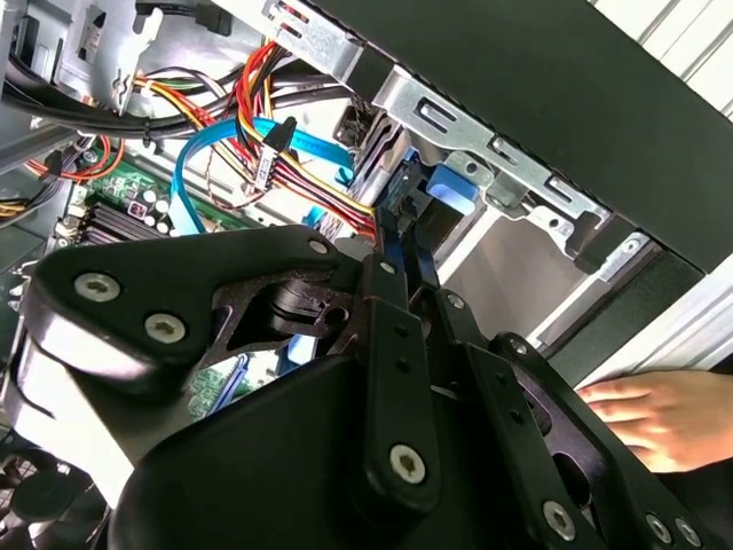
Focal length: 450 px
1. Distance of the point at [179, 327] from the lens?
approximately 0.071m
2. which one closer to camera, the point at [93, 46] or the point at [115, 300]?
the point at [115, 300]
3. How far is the point at [155, 220] from me, looking through this camera?
approximately 0.302m
4. More than 0.13m between the camera and the point at [384, 469]?
no
5. Is the point at [660, 321] more in the foreground than the point at [320, 99]?
no
6. Distance, the point at [320, 99] to the point at [115, 300]?
approximately 0.171m
